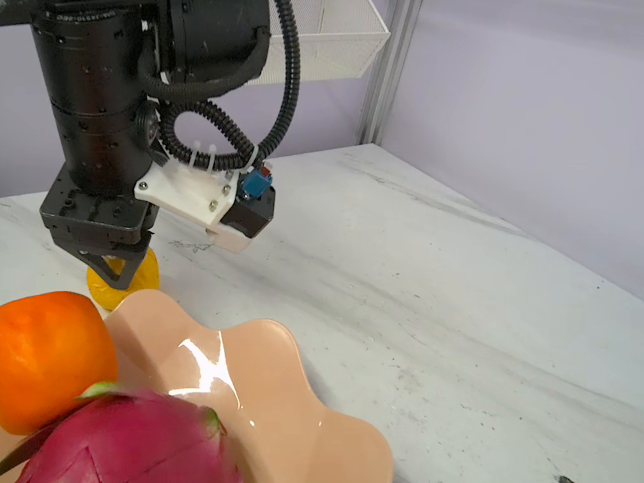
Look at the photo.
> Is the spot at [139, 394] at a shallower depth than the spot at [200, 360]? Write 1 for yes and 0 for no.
1
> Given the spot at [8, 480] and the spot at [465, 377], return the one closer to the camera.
spot at [8, 480]
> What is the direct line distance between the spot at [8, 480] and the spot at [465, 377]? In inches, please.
13.5
